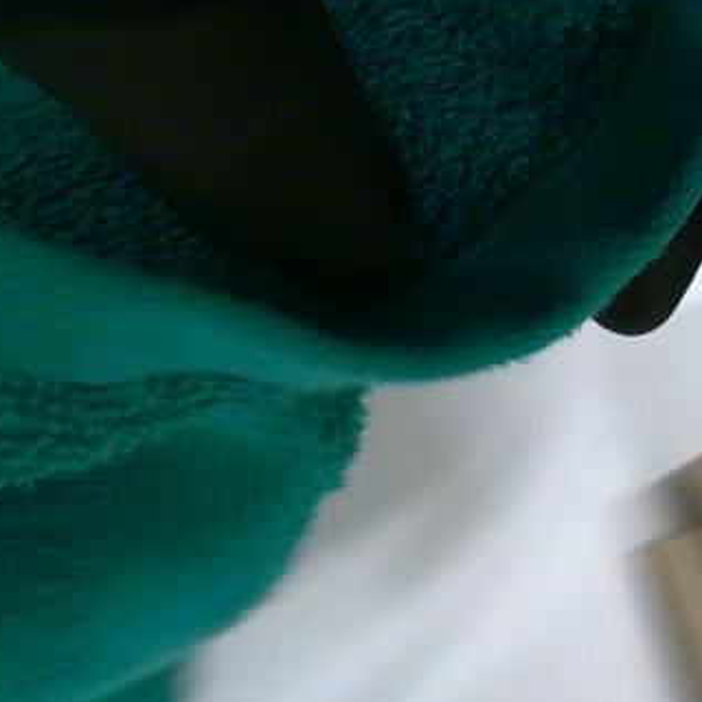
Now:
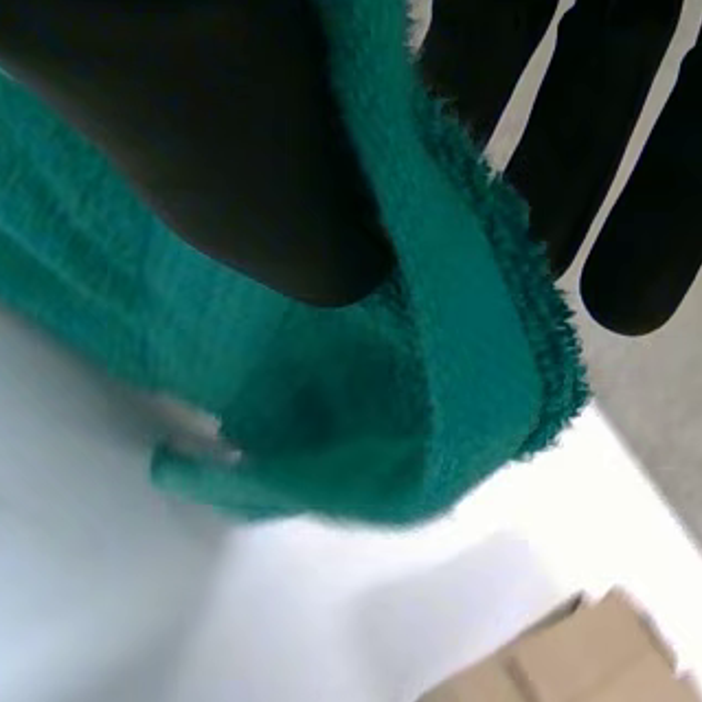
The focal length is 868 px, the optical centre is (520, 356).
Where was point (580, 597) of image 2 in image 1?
out of view
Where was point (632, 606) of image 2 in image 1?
out of view
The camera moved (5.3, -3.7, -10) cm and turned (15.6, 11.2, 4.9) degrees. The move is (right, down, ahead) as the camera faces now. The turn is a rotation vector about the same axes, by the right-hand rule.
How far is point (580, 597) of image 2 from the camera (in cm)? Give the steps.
Same point in image 1: out of view, so can't triangulate
Estimated depth ≈ 53.2 cm
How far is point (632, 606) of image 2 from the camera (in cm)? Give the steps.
Same point in image 1: out of view, so can't triangulate
Estimated depth ≈ 48.1 cm
